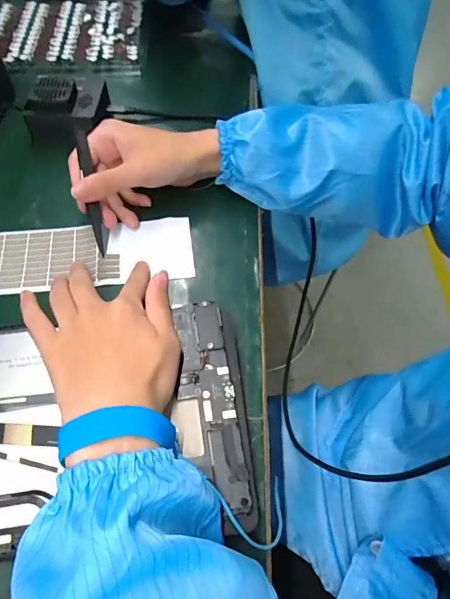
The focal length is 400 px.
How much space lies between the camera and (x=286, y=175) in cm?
36.7

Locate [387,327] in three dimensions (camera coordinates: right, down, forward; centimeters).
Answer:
(43.0, 7.6, 106.4)

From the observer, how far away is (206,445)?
0.247m

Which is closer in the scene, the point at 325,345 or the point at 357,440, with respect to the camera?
the point at 357,440

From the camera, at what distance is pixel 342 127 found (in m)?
0.368

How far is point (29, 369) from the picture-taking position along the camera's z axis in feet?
0.891

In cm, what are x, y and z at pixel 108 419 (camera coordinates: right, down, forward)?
(-6.2, 6.4, 20.7)

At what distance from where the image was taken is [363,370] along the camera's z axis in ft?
3.625

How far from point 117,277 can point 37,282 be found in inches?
2.70

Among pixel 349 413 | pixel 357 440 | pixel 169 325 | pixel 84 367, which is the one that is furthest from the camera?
pixel 349 413

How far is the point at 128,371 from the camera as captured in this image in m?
0.233

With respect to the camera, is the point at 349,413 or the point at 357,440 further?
the point at 349,413

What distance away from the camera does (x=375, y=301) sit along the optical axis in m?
1.042

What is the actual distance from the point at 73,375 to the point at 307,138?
0.291m

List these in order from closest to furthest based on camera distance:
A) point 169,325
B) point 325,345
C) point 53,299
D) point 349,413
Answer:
1. point 169,325
2. point 53,299
3. point 349,413
4. point 325,345

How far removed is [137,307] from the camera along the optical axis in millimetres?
273

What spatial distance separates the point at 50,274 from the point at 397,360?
98.5cm

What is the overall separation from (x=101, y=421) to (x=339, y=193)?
30.0cm

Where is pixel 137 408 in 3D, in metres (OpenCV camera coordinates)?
(-0.048, 0.060, 0.214)

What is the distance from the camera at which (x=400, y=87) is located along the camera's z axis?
512mm

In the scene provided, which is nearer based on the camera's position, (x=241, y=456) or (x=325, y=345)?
(x=241, y=456)

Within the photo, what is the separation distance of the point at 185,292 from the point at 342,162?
0.183m

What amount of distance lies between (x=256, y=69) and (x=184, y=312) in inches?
15.11
